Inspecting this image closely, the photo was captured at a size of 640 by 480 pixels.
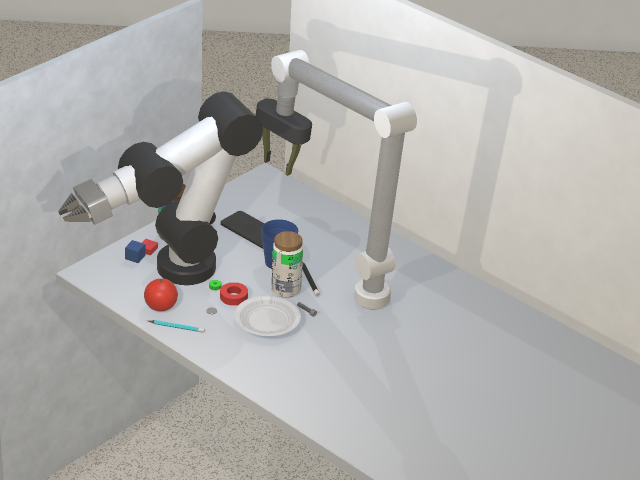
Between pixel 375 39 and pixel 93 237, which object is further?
pixel 93 237

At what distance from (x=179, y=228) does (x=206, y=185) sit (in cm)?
11.5

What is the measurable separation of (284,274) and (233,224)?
305 mm

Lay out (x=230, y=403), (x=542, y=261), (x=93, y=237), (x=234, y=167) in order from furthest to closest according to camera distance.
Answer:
(x=234, y=167)
(x=230, y=403)
(x=93, y=237)
(x=542, y=261)

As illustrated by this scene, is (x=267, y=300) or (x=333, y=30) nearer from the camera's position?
(x=267, y=300)

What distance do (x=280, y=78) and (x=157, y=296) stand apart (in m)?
0.574

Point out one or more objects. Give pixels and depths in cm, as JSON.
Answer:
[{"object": "plate", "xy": [267, 315], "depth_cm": 380.5}, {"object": "block", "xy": [135, 251], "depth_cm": 393.1}]

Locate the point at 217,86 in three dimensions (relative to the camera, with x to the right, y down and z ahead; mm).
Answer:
(-373, -559, 6337)

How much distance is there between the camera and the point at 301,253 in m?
3.814

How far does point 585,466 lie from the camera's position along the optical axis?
345.5 centimetres

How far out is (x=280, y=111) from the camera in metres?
3.981

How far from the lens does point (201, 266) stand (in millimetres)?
3890

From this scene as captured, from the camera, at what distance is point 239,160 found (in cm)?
593.1

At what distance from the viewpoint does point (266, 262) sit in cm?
395.6

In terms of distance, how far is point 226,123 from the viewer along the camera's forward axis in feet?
12.193

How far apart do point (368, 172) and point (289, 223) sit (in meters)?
0.338

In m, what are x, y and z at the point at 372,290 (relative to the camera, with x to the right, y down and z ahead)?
(0.116, 0.111, 3.834)

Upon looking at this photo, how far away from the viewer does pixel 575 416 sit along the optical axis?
11.745 ft
